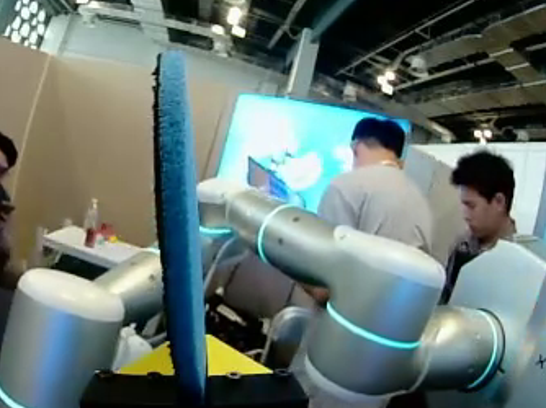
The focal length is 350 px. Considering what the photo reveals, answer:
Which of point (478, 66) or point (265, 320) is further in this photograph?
point (478, 66)

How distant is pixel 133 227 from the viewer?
2238 millimetres

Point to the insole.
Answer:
[179, 214]

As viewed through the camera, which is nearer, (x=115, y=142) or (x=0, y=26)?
(x=115, y=142)

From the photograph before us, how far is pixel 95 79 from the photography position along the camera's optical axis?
7.149 ft

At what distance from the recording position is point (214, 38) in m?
6.64

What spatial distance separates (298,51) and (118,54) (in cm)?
384.4

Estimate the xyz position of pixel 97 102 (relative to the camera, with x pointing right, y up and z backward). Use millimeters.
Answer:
(-1241, 755, -2187)

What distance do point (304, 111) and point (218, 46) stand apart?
231.03 inches

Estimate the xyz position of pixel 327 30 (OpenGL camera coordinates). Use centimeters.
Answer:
(111.2, 307.1, -561.6)

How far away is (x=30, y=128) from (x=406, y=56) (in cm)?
626.4

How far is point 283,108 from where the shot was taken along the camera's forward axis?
1.92 m

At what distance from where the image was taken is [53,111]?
214.3 centimetres

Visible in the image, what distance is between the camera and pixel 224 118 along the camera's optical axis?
229.1cm

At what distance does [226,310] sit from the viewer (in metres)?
1.85

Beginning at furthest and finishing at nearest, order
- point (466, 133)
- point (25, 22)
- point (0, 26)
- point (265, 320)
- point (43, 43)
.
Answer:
point (466, 133), point (43, 43), point (25, 22), point (0, 26), point (265, 320)

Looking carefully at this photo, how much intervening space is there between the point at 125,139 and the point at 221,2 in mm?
4484

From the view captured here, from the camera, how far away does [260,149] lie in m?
1.98
